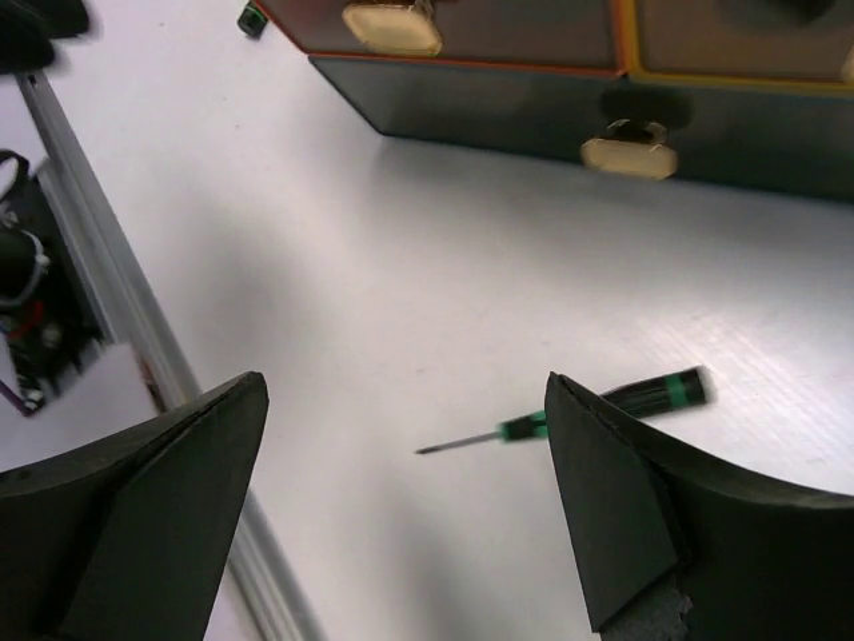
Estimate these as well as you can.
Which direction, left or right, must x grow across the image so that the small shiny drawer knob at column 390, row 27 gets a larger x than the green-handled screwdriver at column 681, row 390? left
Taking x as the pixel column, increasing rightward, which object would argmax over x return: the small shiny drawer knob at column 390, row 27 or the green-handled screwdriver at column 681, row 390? the green-handled screwdriver
